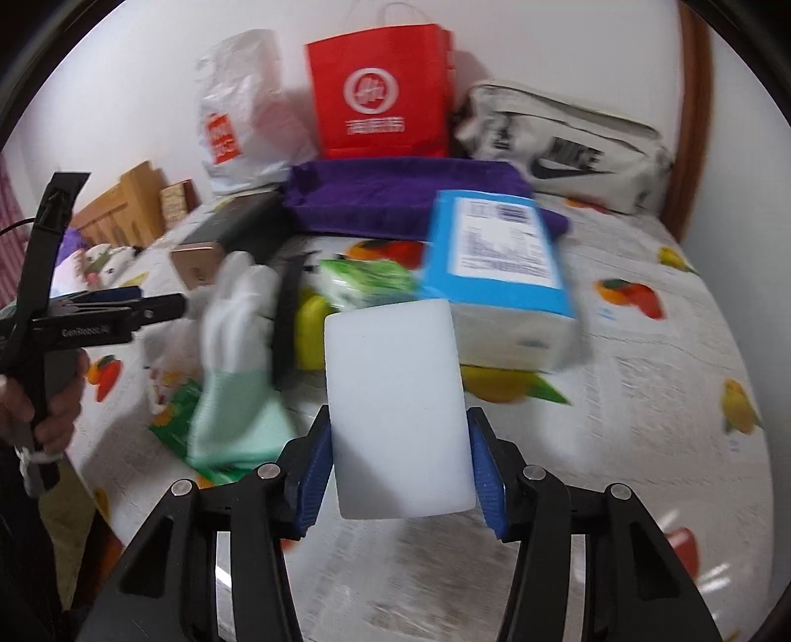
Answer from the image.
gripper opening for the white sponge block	1.9 in.
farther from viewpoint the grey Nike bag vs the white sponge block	The grey Nike bag.
